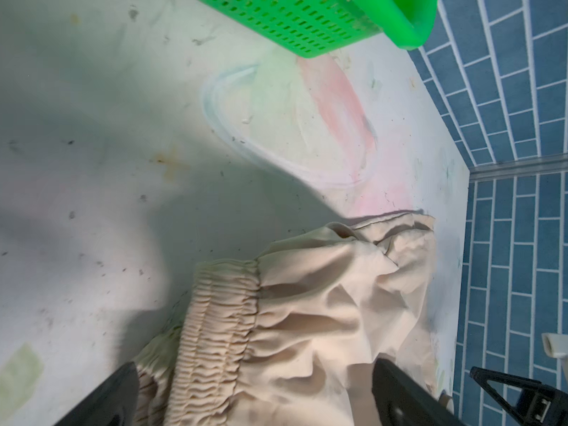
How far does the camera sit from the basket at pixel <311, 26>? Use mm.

193 mm.

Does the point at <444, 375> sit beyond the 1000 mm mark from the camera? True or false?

False.

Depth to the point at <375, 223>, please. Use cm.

36.3 cm.

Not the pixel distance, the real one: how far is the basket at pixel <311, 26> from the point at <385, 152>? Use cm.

25.4 cm.

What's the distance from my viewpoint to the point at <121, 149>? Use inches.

5.3 in.

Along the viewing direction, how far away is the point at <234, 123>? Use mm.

195 mm.

